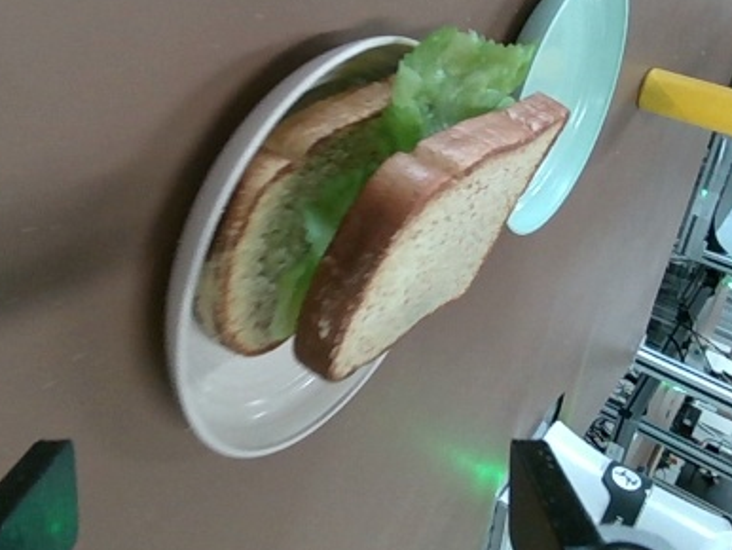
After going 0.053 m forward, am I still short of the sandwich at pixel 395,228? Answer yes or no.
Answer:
Yes.
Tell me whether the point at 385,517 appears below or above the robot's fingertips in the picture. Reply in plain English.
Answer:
In the picture, the point at 385,517 is below the robot's fingertips.
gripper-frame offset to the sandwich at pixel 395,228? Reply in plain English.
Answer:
It's 0.028 m to the right, 0.038 m up and 0.080 m forward in the gripper's frame.
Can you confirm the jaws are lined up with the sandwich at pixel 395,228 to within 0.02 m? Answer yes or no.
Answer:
No.
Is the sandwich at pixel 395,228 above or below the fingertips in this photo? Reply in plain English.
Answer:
In the photo, the sandwich at pixel 395,228 is above the fingertips.
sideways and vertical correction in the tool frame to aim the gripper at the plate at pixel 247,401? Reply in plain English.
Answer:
In gripper coordinates, pointing the fingers straight at the plate at pixel 247,401 calls for a shift of 0.033 m to the left and 0.056 m down.
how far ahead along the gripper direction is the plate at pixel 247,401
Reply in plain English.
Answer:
0.169 m forward.
